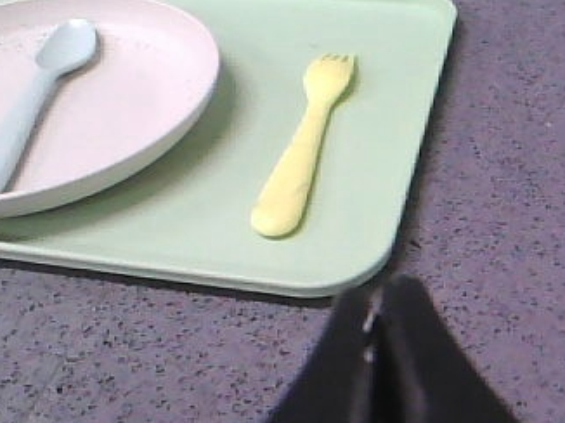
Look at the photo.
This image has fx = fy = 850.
the tray at (x=396, y=91) range from camera	46.6 cm.
sensor-to-spot at pixel (x=392, y=422) distance	9.0 cm.
real distance the tray at (x=396, y=91) to the spot at pixel (x=58, y=172)	18.1 cm.
